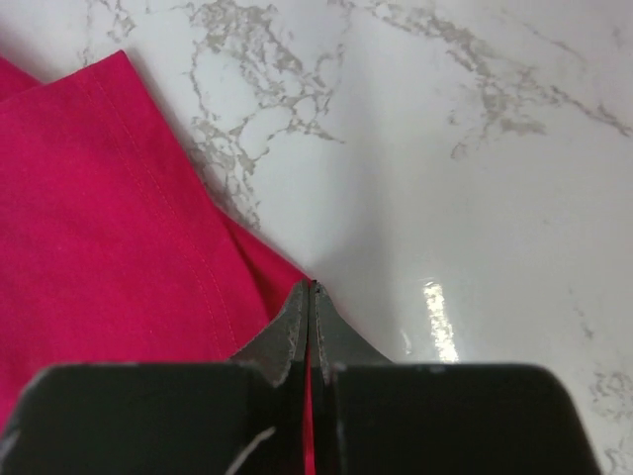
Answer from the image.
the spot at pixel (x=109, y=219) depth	15.6 cm
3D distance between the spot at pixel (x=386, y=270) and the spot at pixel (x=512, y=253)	4.7 cm
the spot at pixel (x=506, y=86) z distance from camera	13.8 cm
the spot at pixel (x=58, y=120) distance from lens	15.5 cm
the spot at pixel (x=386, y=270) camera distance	15.0 cm
